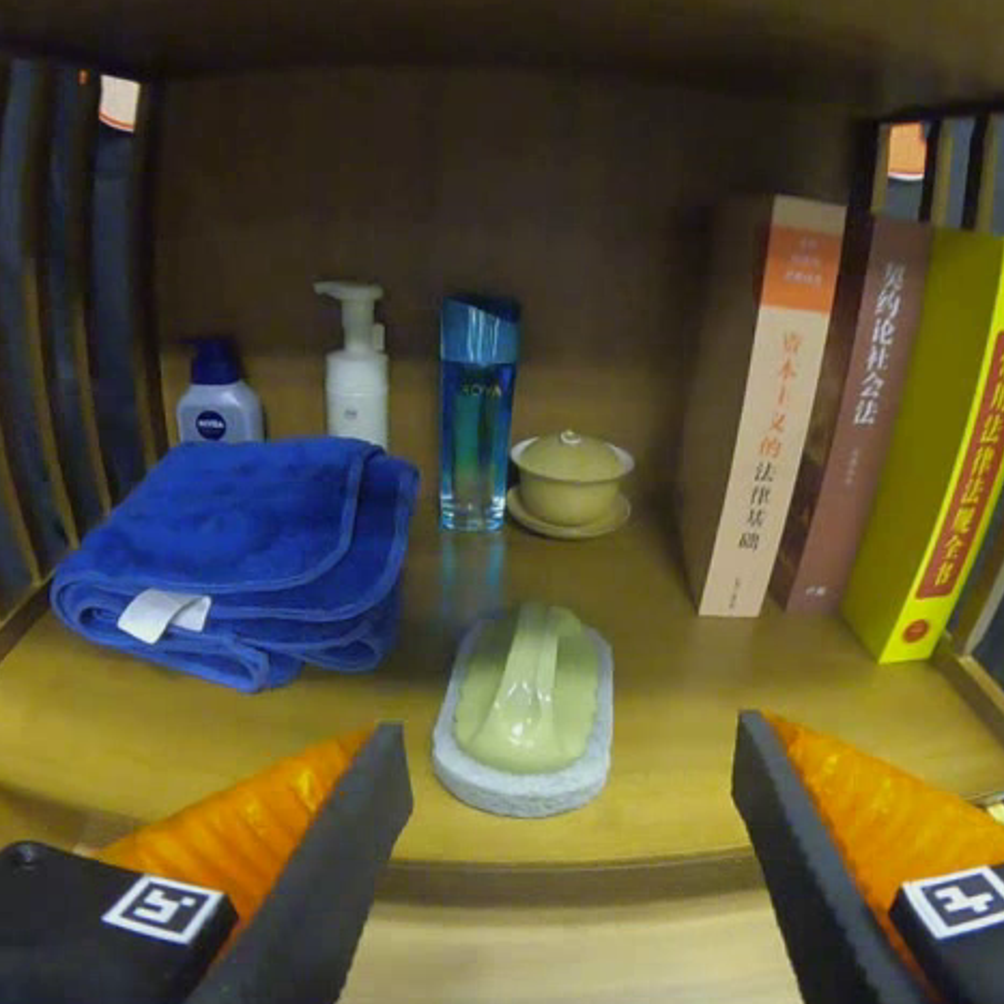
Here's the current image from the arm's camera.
A point one quarter of the way from the tall blue bottle located at [474, 411] toward the small bottle located at [220, 398] lies on which side of the tall blue bottle located at [474, 411], left or right?
=> left
If a cursor that belongs on the tall blue bottle located at [474, 411] sat on the small bottle located at [220, 398] instead, which way would it be off, right or left?
=> left
